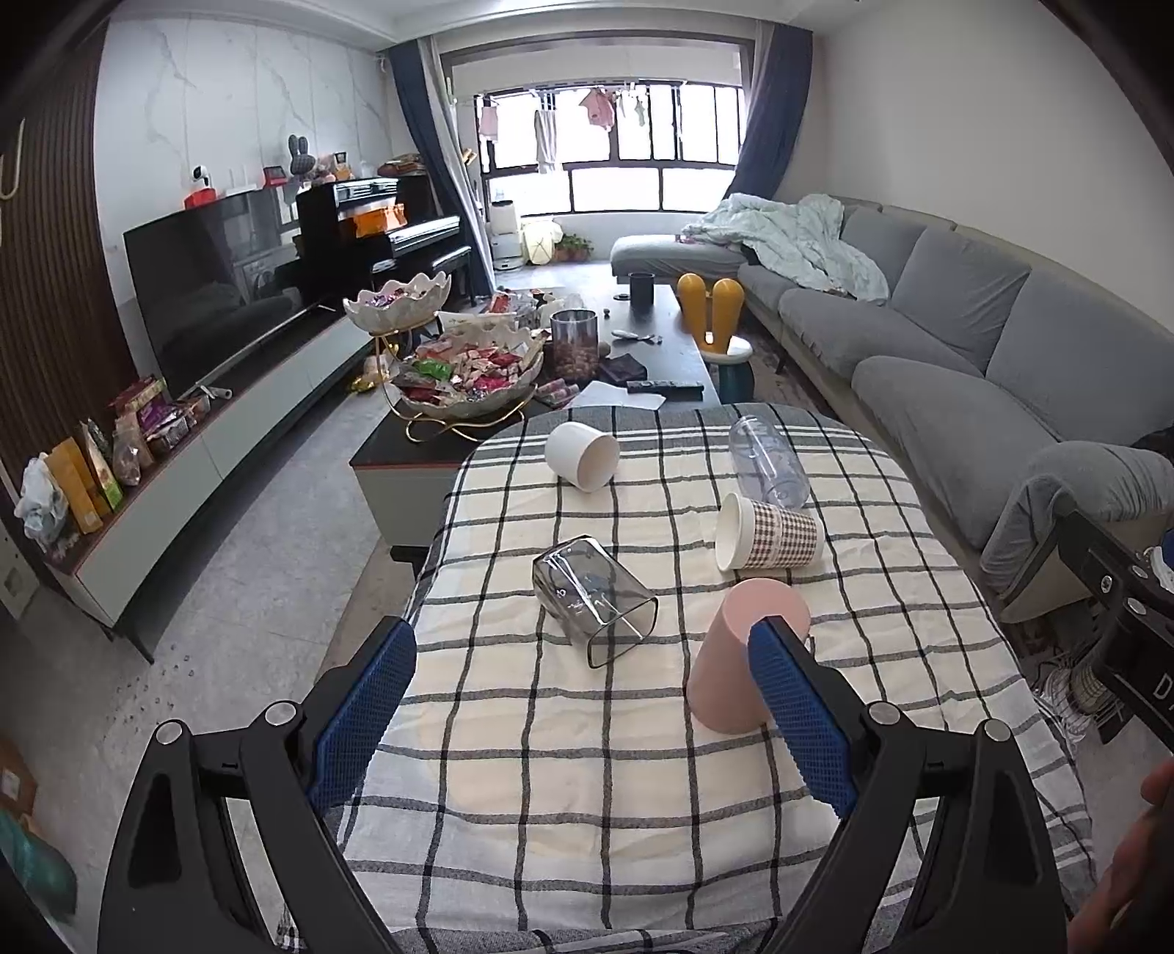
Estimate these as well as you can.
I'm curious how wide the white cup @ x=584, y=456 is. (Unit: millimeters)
~85 mm.

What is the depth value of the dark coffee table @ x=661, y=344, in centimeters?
~111.9 cm.

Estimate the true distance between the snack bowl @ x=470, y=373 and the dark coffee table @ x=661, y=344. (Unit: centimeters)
~55.7 cm.

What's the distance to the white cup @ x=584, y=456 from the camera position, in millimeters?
~474 mm.

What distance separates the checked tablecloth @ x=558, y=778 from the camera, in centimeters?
~27.1 cm.

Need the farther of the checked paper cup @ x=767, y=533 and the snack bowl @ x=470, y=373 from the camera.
The snack bowl.

